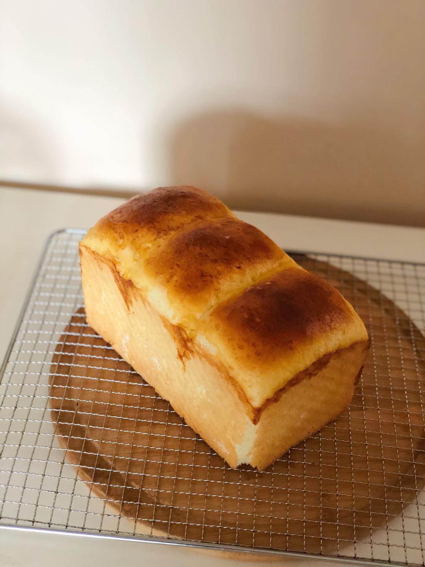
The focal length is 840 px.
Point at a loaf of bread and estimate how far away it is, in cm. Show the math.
Pixel: (220, 323)
Opposite edges: (102, 218), (333, 418)
Apparent size = √((333 - 102)² + (418 - 218)²) = 306 px
Real size ≈ 17.0 cm
Distance from the camera = focal length · real size / apparent size = 840 · 17.0 / 306 = 46.7 cm
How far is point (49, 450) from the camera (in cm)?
46.7
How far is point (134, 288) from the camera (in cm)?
47.9
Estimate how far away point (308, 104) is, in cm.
60.4
